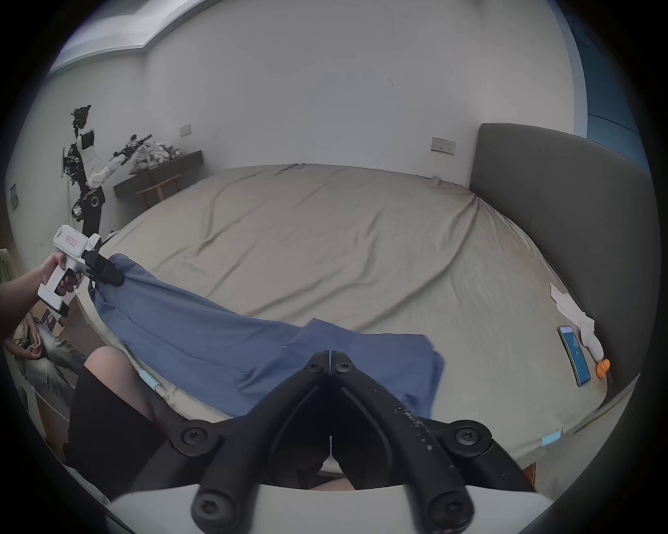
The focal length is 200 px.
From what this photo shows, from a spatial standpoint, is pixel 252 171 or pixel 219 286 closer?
pixel 219 286

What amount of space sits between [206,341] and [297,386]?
0.858ft

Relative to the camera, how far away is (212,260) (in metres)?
0.432

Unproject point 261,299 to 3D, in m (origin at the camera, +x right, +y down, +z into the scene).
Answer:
(-0.133, 0.059, 0.342)

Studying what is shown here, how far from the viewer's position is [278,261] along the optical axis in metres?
0.432

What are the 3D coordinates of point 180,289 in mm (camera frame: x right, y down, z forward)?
(-316, 45, 324)

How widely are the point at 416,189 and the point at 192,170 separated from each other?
6.115 ft

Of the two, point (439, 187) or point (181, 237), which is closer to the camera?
point (181, 237)

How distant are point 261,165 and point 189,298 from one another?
4.657 feet

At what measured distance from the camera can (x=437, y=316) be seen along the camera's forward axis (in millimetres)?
313

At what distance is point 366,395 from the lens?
64 mm

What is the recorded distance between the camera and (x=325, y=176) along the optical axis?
1028mm

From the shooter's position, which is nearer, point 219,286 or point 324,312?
point 324,312

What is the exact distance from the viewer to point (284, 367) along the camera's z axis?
21.5 centimetres

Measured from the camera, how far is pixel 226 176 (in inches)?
47.49

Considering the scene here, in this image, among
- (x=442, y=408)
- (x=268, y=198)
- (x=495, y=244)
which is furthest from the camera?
(x=268, y=198)

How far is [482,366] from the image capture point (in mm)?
227

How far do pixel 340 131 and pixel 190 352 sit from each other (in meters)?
1.431

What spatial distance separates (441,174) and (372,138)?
554 millimetres

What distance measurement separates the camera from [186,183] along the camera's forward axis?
147.7cm

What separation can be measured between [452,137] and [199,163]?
2.090 metres

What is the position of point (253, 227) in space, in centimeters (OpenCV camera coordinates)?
(-24.7, -12.3, 56.2)

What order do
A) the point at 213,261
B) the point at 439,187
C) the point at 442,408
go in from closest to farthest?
1. the point at 442,408
2. the point at 213,261
3. the point at 439,187
